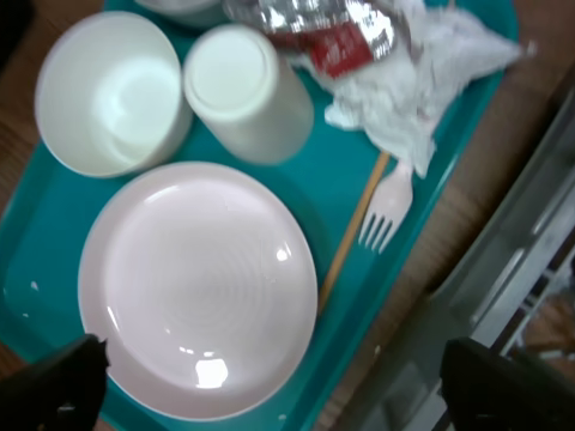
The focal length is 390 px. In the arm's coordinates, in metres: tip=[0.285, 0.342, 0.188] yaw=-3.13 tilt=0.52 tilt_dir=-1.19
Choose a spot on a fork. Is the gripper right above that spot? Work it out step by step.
Fork: at (387, 210)
Going straight down, the gripper lands at: (327, 276)
Error right in the image ~ 0.042 m
Error up in the image ~ 0.047 m
Image right, in the arm's axes = (cos(yaw), sin(yaw)) = (cos(-3.13), sin(-3.13)) = (-1.000, -0.012)
Image up, in the arm's axes = (-sin(yaw), cos(yaw)) = (0.012, -1.000)
Move = error right * image right + error up * image up = 0.042 * (-1.000, -0.012) + 0.047 * (0.012, -1.000) = (-0.041, -0.048) m
New position = tip + move = (0.285, 0.342) + (-0.041, -0.048) = (0.244, 0.294) m
Length of the move = sqrt((-0.041)**2 + (-0.048)**2) = 0.063 m
Lined up (within 0.02 m)? 0.063 >= 0.02, so no
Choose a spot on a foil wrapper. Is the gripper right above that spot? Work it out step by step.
Foil wrapper: at (342, 30)
Going straight down, the gripper lands at: (327, 276)
Error right in the image ~ 0.013 m
Error up in the image ~ 0.151 m
Image right, in the arm's axes = (cos(yaw), sin(yaw)) = (cos(-3.13), sin(-3.13)) = (-1.000, -0.012)
Image up, in the arm's axes = (-sin(yaw), cos(yaw)) = (0.012, -1.000)
Move = error right * image right + error up * image up = 0.013 * (-1.000, -0.012) + 0.151 * (0.012, -1.000) = (-0.011, -0.151) m
New position = tip + move = (0.285, 0.342) + (-0.011, -0.151) = (0.274, 0.191) m
Length of the move = sqrt((-0.011)**2 + (-0.151)**2) = 0.151 m
Lined up (within 0.02 m)? 0.151 >= 0.02, so no
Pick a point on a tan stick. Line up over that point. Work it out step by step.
Tan stick: at (385, 157)
Going straight down, the gripper lands at: (327, 276)
Error right in the image ~ 0.041 m
Error up in the image ~ 0.085 m
Image right, in the arm's axes = (cos(yaw), sin(yaw)) = (cos(-3.13), sin(-3.13)) = (-1.000, -0.012)
Image up, in the arm's axes = (-sin(yaw), cos(yaw)) = (0.012, -1.000)
Move = error right * image right + error up * image up = 0.041 * (-1.000, -0.012) + 0.085 * (0.012, -1.000) = (-0.040, -0.085) m
New position = tip + move = (0.285, 0.342) + (-0.040, -0.085) = (0.245, 0.257) m
Length of the move = sqrt((-0.040)**2 + (-0.085)**2) = 0.094 m
Lined up before the move (within 0.02 m)? 0.094 >= 0.02, so no
